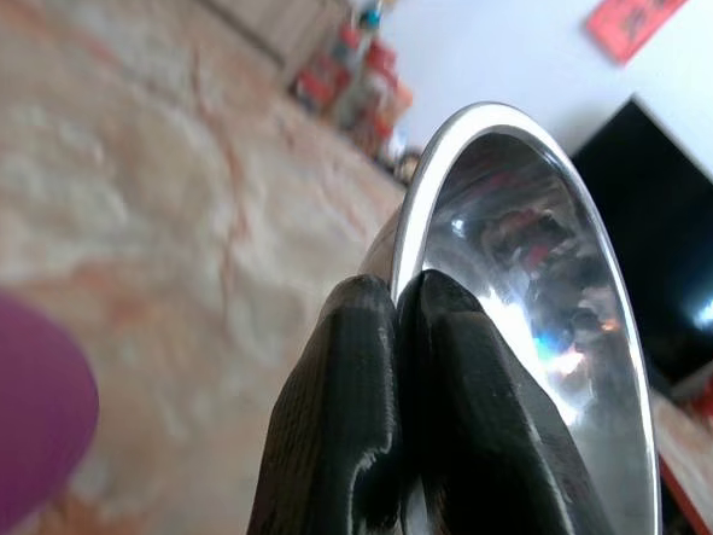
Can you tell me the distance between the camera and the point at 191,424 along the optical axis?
0.25 meters

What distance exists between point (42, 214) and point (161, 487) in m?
0.17

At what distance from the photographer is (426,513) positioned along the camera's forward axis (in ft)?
0.24

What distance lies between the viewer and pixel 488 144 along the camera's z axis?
0.15 m

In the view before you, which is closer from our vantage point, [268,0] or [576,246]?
[576,246]

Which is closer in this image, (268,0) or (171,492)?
(171,492)

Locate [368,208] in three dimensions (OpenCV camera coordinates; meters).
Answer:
(0.017, -0.085, 0.709)

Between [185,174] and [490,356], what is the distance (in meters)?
0.40

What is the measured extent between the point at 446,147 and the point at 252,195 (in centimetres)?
39.0

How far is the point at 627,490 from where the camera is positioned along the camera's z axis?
187 mm

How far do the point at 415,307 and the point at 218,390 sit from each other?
216 mm

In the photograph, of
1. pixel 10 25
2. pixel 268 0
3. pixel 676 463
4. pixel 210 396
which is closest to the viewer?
pixel 210 396

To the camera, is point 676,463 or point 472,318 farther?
point 676,463

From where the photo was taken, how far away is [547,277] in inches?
7.77

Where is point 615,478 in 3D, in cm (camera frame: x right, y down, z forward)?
(10.0, 8.2, 18.9)

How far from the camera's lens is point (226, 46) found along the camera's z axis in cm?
107.8

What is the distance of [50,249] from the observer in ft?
0.88

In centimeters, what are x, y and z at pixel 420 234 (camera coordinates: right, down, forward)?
(1.3, -0.6, 9.8)

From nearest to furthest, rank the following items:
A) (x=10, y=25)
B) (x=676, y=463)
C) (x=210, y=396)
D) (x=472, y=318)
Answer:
(x=472, y=318) < (x=210, y=396) < (x=10, y=25) < (x=676, y=463)

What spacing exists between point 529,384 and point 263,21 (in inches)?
45.40

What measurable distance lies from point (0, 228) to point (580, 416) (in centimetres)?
29.7

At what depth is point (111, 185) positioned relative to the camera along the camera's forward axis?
34.5cm

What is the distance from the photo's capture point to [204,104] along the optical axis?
1.862 feet
